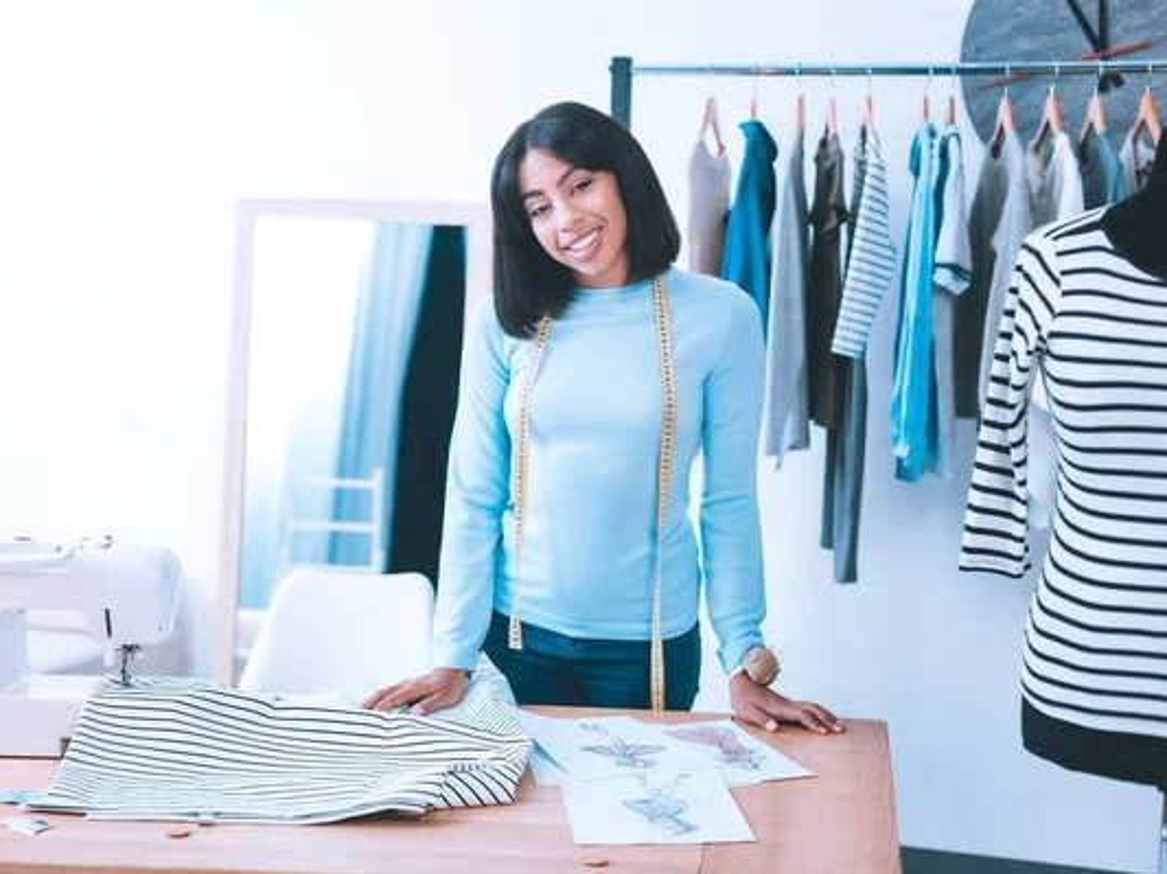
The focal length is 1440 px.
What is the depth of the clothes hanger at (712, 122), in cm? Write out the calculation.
Endpoints: (708, 97), (719, 156)
Physical span ≈ 12.8 cm
Apparent span = √((719 - 708)² + (156 - 97)²) = 60 px
Depth = focal length · physical span / apparent span = 1440 · 12.8 / 60 = 307.2 cm
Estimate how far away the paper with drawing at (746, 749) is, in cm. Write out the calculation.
Endpoints: (663, 727), (812, 774)
Physical span ≈ 18.9 cm
Apparent span = √((812 - 663)² + (774 - 727)²) = 156 px
Depth = focal length · physical span / apparent span = 1440 · 18.9 / 156 = 174.5 cm
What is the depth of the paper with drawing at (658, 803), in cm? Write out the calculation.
Endpoints: (565, 811), (738, 805)
Physical span ≈ 18.5 cm
Apparent span = √((738 - 565)² + (811 - 805)²) = 173 px
Depth = focal length · physical span / apparent span = 1440 · 18.5 / 173 = 154.0 cm
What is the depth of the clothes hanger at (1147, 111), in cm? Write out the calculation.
Endpoints: (1148, 68), (1158, 143)
Physical span ≈ 14.7 cm
Apparent span = √((1158 - 1148)² + (143 - 68)²) = 76 px
Depth = focal length · physical span / apparent span = 1440 · 14.7 / 76 = 278.5 cm
